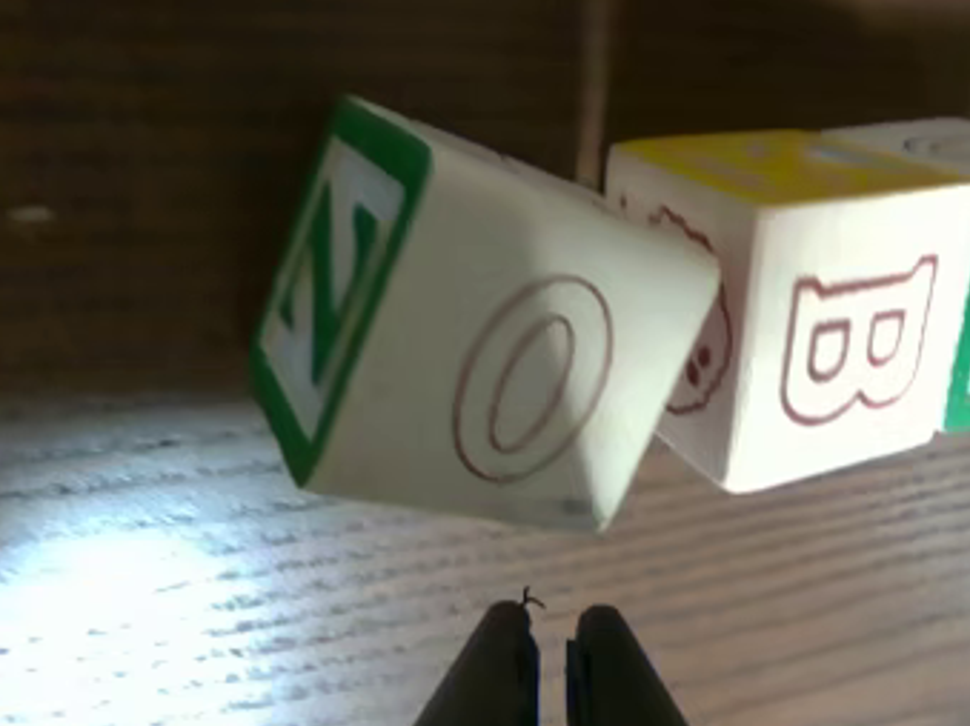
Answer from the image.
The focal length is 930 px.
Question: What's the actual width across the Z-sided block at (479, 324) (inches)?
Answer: 1.5

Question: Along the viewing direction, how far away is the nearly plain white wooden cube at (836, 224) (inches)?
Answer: 3.4

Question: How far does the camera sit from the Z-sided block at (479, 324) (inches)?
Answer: 2.9

